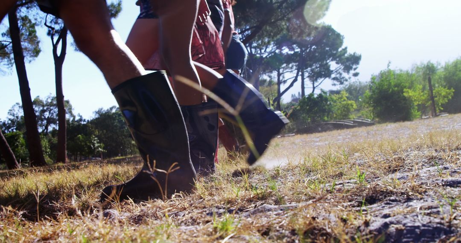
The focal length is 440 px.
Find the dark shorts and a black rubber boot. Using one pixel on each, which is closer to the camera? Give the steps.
Dark shorts: at (236, 54), depth ≈ 210.9 cm
Black rubber boot: at (154, 140), depth ≈ 136.5 cm
Depths: 136.5 < 210.9
Closer to the camera: black rubber boot
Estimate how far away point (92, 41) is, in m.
1.355
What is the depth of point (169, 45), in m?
1.502
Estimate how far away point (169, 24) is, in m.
1.494
